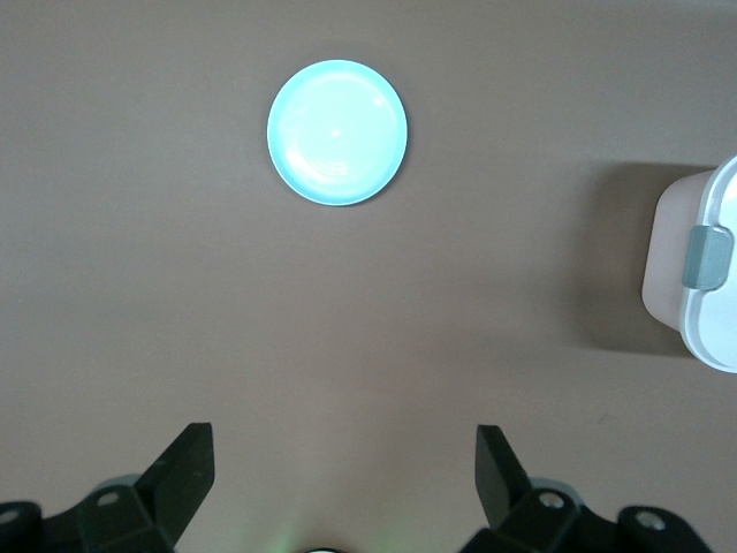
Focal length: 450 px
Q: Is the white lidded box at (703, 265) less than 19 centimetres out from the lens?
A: no
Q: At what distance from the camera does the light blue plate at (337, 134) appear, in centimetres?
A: 59.3 centimetres
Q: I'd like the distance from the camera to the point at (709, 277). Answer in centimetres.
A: 44.9 centimetres
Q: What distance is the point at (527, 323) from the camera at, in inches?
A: 24.7 inches
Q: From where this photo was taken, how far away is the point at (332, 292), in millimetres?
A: 636 millimetres
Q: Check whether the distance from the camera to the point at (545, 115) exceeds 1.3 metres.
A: no
